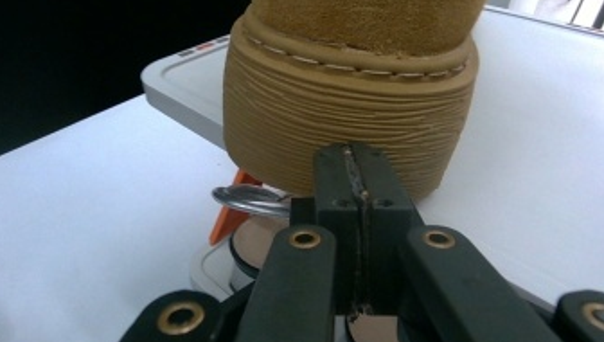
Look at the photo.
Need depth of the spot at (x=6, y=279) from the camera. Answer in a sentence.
From the viewpoint of this photo, the spot at (x=6, y=279) is 30.4 centimetres away.

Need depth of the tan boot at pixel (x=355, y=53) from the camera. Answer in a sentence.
From the viewpoint of this photo, the tan boot at pixel (x=355, y=53) is 9.5 centimetres away.

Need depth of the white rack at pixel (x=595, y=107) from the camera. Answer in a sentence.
From the viewpoint of this photo, the white rack at pixel (x=595, y=107) is 18.2 centimetres away.

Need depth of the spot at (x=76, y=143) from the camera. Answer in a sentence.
From the viewpoint of this photo, the spot at (x=76, y=143) is 43.6 centimetres away.

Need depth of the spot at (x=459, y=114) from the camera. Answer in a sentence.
From the viewpoint of this photo, the spot at (x=459, y=114) is 11.0 centimetres away.

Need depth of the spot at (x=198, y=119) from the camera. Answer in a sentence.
From the viewpoint of this photo, the spot at (x=198, y=119) is 17.2 centimetres away.

